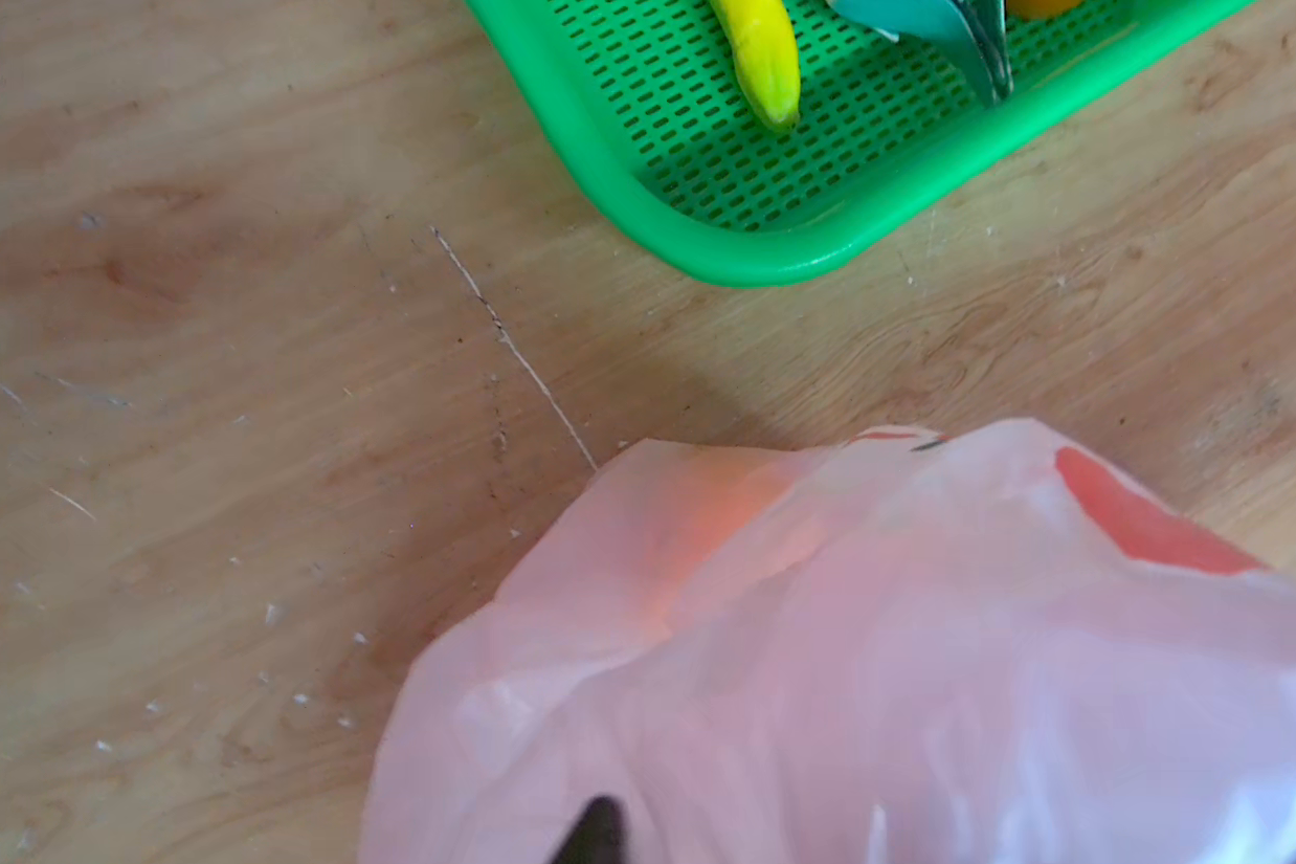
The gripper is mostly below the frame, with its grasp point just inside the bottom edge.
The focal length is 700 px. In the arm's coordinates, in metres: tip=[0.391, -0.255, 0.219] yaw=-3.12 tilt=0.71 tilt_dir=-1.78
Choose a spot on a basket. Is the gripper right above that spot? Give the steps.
Basket: pixel (826, 255)
Going straight down, the gripper lands at: (753, 832)
Offset right in the image: about 0.044 m
Offset up in the image: about 0.130 m
Image right, in the arm's axes = (cos(yaw), sin(yaw)) = (cos(-3.12), sin(-3.12)) = (-1.000, -0.022)
Image up, in the arm's axes = (-sin(yaw), cos(yaw)) = (0.022, -1.000)
Move = offset right * image right + offset up * image up = 0.044 * (-1.000, -0.022) + 0.130 * (0.022, -1.000) = (-0.041, -0.131) m
Target = tip + move = (0.391, -0.255) + (-0.041, -0.131) = (0.350, -0.386) m
Distance to move = sqrt((-0.041)^2 + (-0.131)^2) = 0.137 m
Lined up (within 0.02 m)? 0.137 >= 0.02, so no
